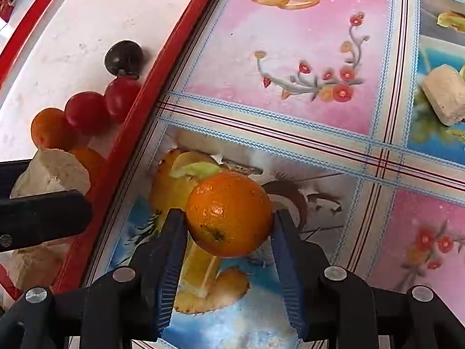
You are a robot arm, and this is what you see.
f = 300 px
Please check if the orange's width goes beyond 2 cm.
yes
closest to cam between the orange and the tray?
orange
